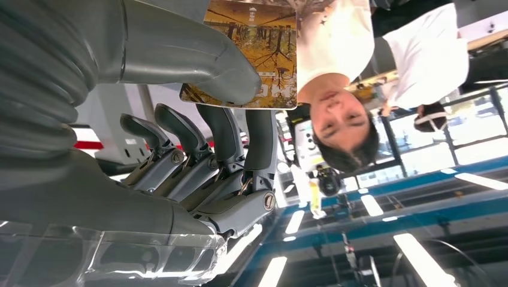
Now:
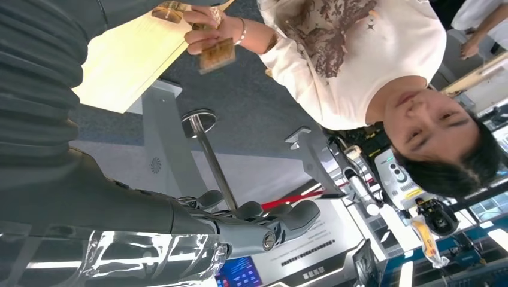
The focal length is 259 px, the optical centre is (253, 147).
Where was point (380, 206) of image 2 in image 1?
[289, 165]
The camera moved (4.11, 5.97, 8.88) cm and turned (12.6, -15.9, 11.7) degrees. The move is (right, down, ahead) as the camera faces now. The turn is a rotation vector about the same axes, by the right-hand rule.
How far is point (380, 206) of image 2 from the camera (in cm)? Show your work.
Same point in image 1: (289, 165)
Lens distortion: small
Corrected for the turn = (289, 165) rotated by (-12.6, 15.9, -11.7) degrees = (380, 211)
Shift in y = 211 - 206 = 5 px, too small to triangulate
Depth ≈ 188.4 cm
